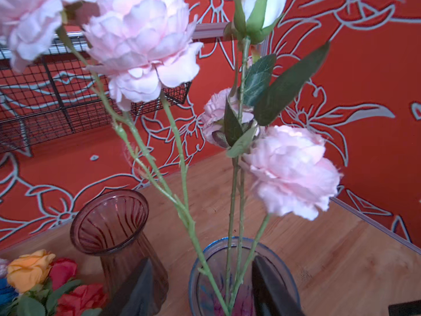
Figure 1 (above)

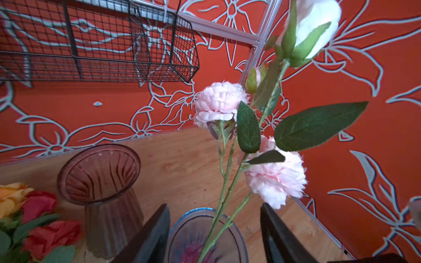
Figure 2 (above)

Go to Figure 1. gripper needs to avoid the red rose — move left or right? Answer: right
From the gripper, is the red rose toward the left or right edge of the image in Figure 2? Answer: left
